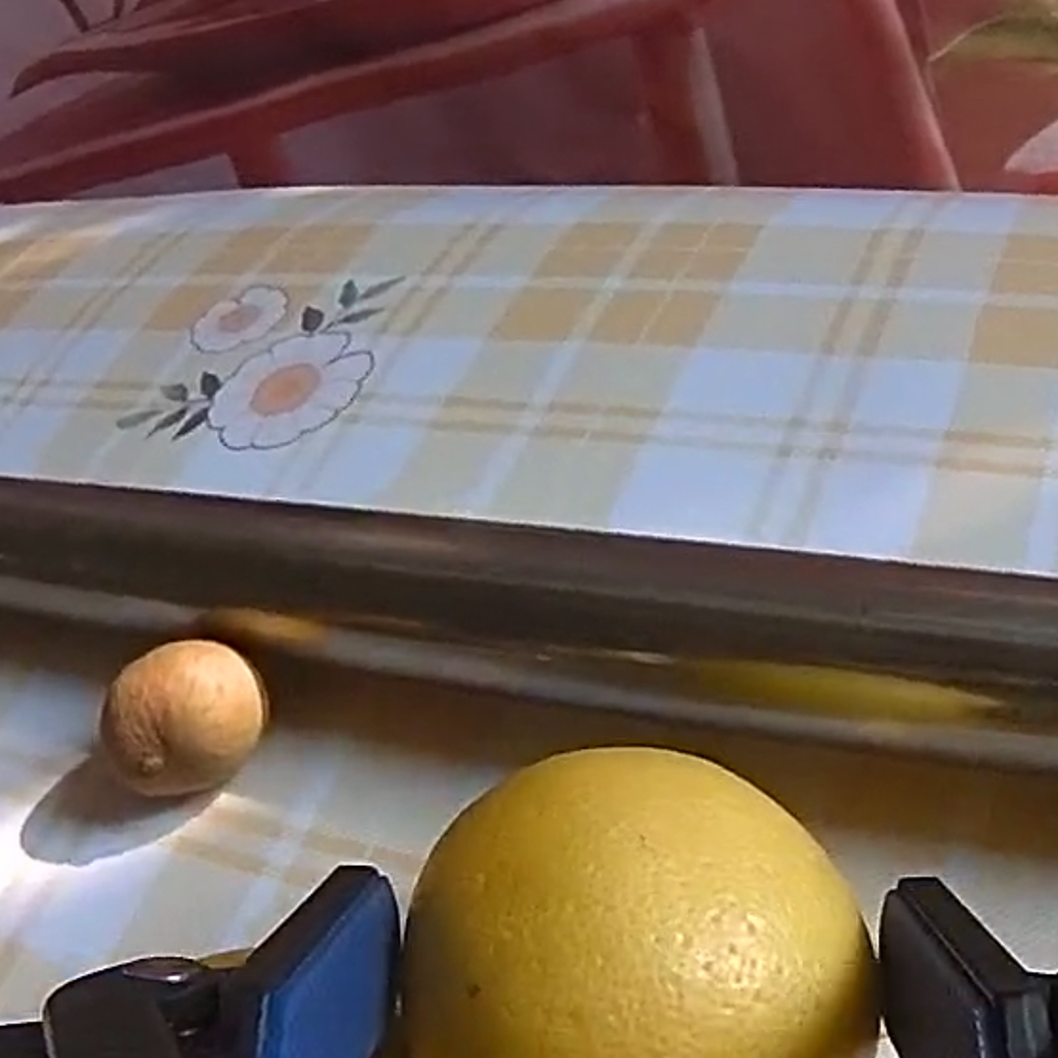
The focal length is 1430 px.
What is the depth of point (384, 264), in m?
0.344
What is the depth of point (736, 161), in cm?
61.5
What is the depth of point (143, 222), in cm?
40.3
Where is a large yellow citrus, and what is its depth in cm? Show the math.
Location: (633, 950)
Edges: (403, 988), (875, 988)
Apparent size = 875 - 403 = 472 px
Actual size ≈ 4.4 cm
Distance = focal length × actual size / apparent size = 1430 × 4.4 / 472 = 13.3 cm
